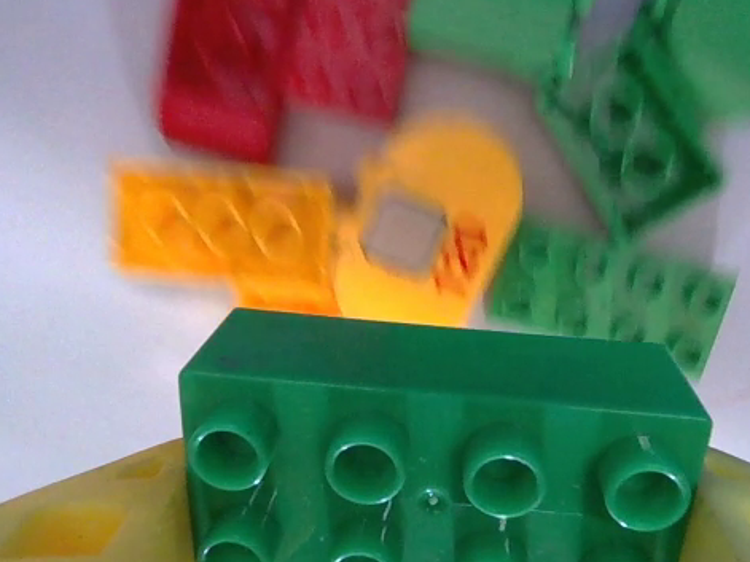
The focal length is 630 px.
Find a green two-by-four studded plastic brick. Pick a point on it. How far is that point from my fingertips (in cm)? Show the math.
Where the fingertips would meet: at (435, 476), depth ~ 9.4 cm
Green two-by-four studded plastic brick: at (496, 472), depth ~ 7.4 cm
Ahead = object depth - fingertip depth = 7.4 - 9.4 = -2.0 cm
Right of the fingertips ~ 0.7 cm
Down from the fingertips ~ -0.8 cm
Straight-line distance = sqrt(ahead**2 + right**2 + down**2) = sqrt((-2.0)**2 + 0.7**2 + (-0.8)**2) = 2.3 cm
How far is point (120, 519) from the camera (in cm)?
6.9
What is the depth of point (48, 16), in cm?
19.3
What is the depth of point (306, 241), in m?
0.176
